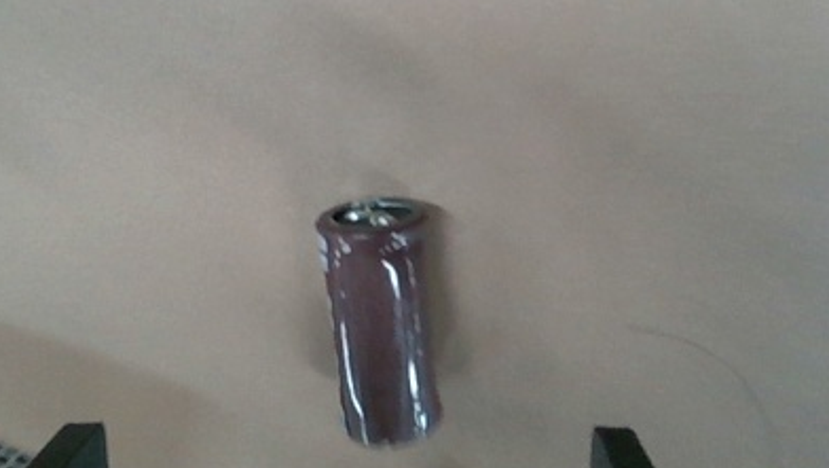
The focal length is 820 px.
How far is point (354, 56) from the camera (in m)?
0.22
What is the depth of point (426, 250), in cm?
23.1
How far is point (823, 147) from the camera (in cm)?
20.8
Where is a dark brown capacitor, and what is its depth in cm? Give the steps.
Position in the image: (383, 322)
Endpoints: (376, 197), (379, 445)
Size in pixels = √((379 - 376)² + (445 - 197)²) = 248 px
Real size ≈ 6.6 cm
Depth = focal length · real size / size in pixels = 820 · 6.6 / 248 = 21.8 cm
